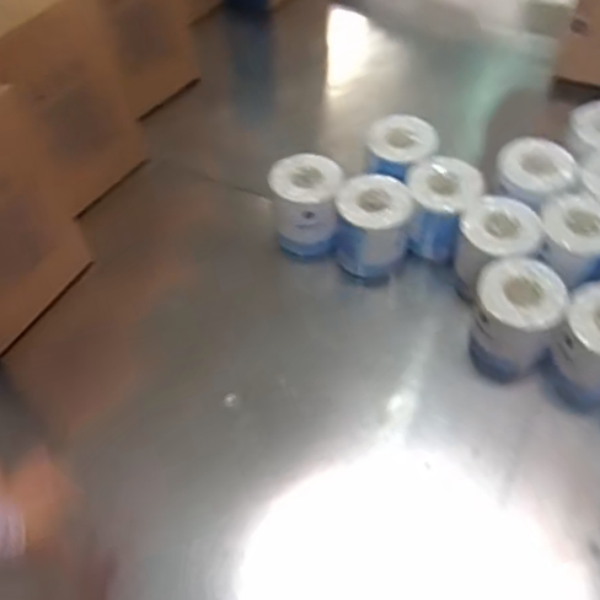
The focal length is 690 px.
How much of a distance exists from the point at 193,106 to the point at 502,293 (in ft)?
2.293

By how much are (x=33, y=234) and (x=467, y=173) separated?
0.601m

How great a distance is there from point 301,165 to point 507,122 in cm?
53.1

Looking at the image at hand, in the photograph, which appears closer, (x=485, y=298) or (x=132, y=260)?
(x=485, y=298)

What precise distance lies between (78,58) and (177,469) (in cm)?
57.2

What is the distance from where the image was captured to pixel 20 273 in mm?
888

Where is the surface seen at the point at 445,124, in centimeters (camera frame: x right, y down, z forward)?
(28.8, -34.9, 136.6)

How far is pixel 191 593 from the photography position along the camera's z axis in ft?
2.687

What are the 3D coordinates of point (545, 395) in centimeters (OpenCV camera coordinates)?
(30.8, 11.9, 88.2)

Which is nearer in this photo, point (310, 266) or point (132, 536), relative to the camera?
point (132, 536)

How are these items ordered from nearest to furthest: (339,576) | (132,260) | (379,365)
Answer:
(339,576), (379,365), (132,260)

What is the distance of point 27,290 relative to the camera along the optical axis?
91.2 cm

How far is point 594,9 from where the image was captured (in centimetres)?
112.9

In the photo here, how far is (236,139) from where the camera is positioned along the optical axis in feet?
4.044

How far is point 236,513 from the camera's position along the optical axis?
86.0 centimetres

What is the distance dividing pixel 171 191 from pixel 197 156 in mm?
80

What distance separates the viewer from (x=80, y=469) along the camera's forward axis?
0.876 metres

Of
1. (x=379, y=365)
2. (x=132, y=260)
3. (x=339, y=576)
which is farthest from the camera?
(x=132, y=260)

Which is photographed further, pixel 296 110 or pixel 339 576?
pixel 296 110

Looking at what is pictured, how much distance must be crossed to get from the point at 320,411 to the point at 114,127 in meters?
0.554

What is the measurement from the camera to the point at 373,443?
34.61 inches

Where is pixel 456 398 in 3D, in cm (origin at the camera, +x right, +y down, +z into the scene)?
(20.1, 12.7, 89.8)

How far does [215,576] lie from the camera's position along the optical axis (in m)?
0.830
